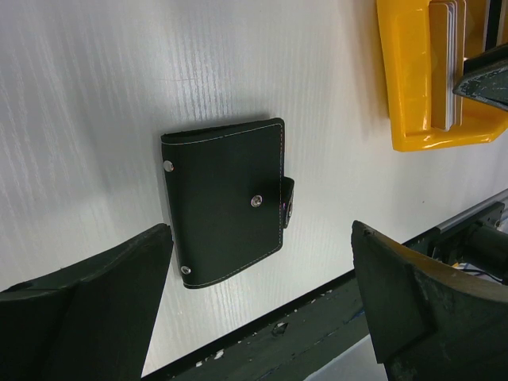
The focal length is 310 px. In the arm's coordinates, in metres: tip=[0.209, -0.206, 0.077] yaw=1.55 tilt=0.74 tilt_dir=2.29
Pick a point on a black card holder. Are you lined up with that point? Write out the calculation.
Black card holder: pixel (230, 192)
Going straight down, the gripper lands at: (214, 195)
Error right in the image ≈ 0.011 m
Error up in the image ≈ -0.001 m
Image right, in the arm's axes = (cos(yaw), sin(yaw)) = (cos(1.55), sin(1.55)) = (0.021, 1.000)
Image up, in the arm's axes = (-sin(yaw), cos(yaw)) = (-1.000, 0.021)
Move = error right × image right + error up × image up = 0.011 × (0.021, 1.000) + (-0.001) × (-1.000, 0.021) = (0.001, 0.011) m
Target = tip + move = (0.209, -0.206) + (0.001, 0.011) = (0.210, -0.195) m
Distance to move = √(0.001² + 0.011²) = 0.011 m
Lined up (within 0.02 m)? 0.011 < 0.02, so yes
